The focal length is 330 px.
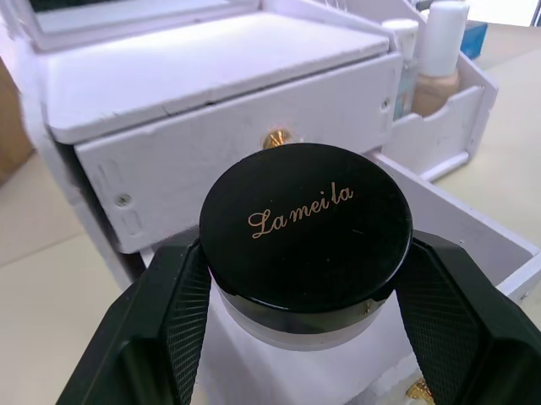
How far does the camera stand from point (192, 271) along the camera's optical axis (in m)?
0.08

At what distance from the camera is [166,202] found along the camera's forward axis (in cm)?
12.7

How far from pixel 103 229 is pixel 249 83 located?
7.8 cm

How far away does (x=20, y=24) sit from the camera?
0.17 metres

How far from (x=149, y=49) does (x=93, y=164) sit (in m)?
0.10

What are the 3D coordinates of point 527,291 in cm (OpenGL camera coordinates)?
(10.3, -3.7, -12.8)

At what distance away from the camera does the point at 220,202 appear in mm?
86

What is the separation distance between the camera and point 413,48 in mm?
206

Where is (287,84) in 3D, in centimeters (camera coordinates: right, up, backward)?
(0.8, 4.7, -13.6)

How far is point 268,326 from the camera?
0.08 m

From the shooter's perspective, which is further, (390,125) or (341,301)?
(390,125)

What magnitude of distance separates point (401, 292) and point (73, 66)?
7.14 inches

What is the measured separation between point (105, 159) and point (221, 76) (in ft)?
0.19

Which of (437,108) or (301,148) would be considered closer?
(301,148)

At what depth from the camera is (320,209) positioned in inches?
3.29

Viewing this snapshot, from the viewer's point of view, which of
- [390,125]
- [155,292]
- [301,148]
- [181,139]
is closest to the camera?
[155,292]

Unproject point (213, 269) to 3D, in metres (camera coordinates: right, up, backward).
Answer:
(-0.013, -0.017, -0.078)

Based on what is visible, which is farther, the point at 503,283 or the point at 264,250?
the point at 503,283

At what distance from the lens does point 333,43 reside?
6.25 inches

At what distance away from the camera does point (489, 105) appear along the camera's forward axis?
241 mm

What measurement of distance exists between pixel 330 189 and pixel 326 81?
7.6 cm

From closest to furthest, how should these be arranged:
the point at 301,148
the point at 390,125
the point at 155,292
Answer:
the point at 155,292, the point at 301,148, the point at 390,125

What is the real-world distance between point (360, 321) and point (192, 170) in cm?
8.1
